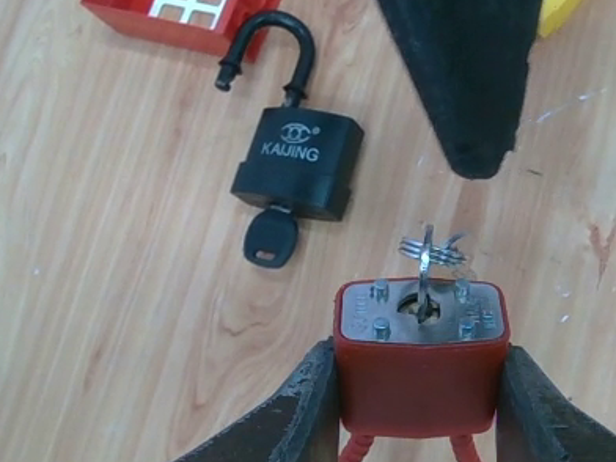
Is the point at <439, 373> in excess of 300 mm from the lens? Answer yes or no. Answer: no
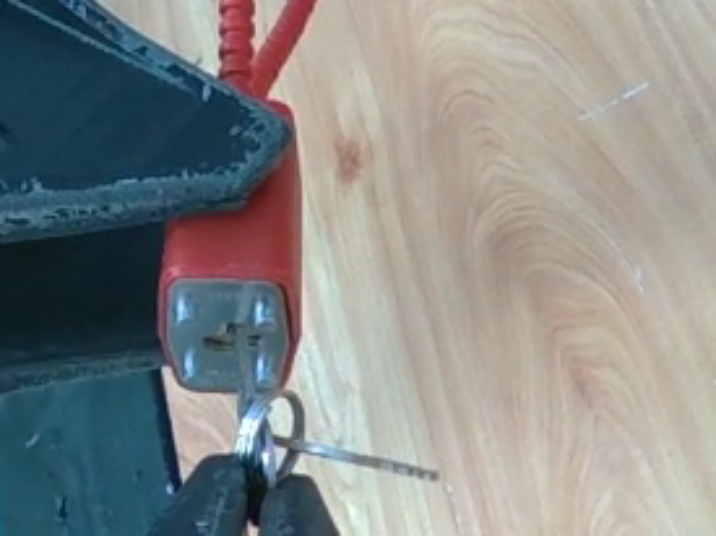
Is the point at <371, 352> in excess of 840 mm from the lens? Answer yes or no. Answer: no
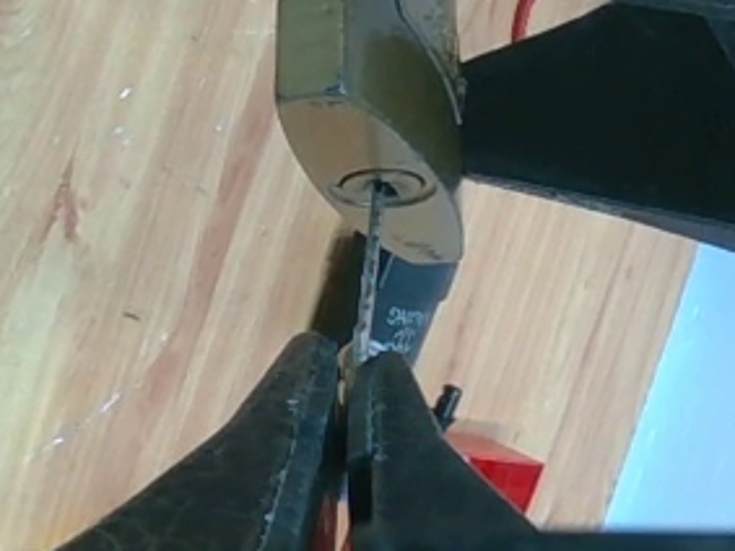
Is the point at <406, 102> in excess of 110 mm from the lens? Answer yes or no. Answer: yes
